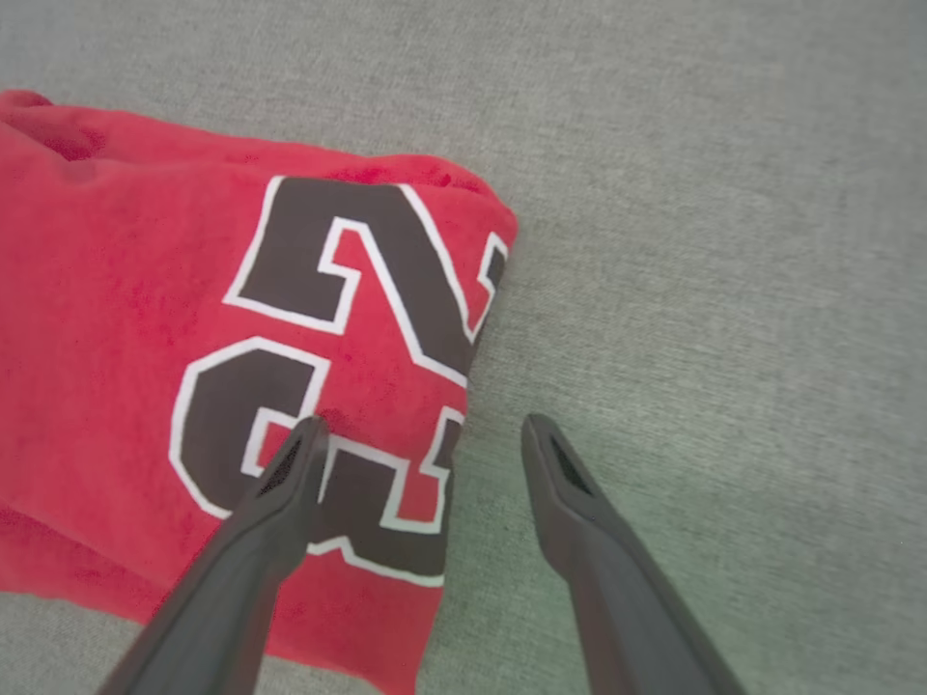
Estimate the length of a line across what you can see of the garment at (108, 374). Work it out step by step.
Actual size ≈ 15.1 cm
Endpoints: (62, 597), (161, 123)
Apparent size = sqrt((161 - 62)^2 + (597 - 123)^2) = 484 px
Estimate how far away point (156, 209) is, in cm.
11.3
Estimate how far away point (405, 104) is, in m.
0.171
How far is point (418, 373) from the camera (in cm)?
11.0
